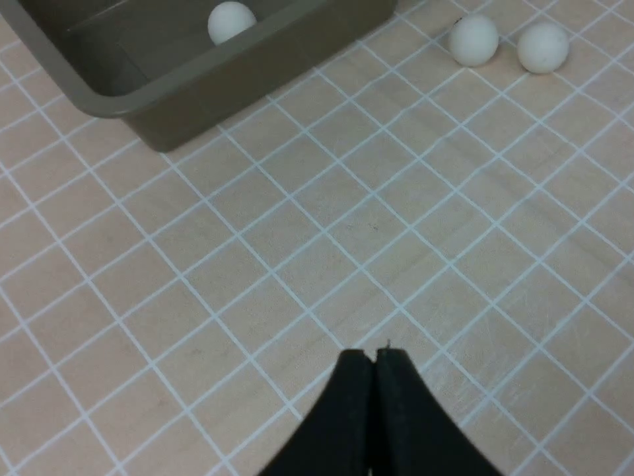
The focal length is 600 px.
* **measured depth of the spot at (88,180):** 45.8 cm
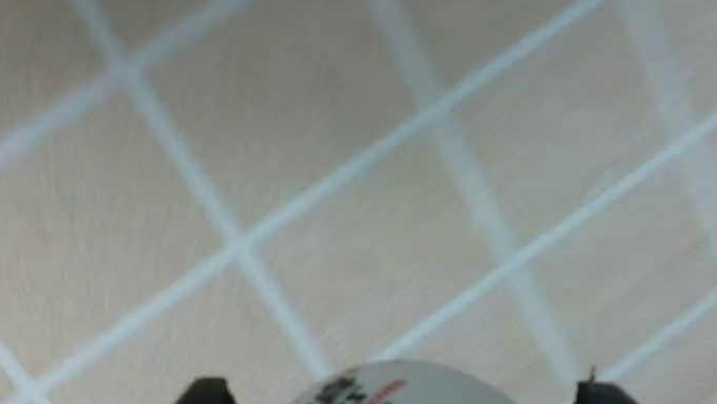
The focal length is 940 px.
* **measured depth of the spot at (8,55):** 17.1 cm
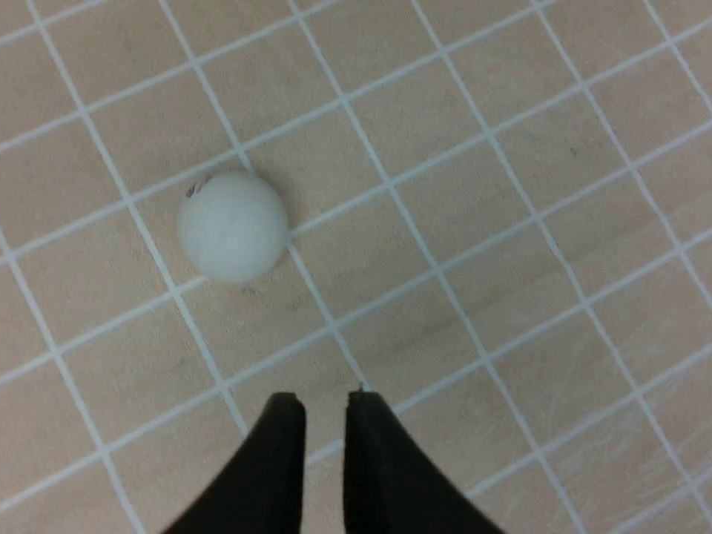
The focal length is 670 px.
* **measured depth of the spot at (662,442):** 27.0 cm
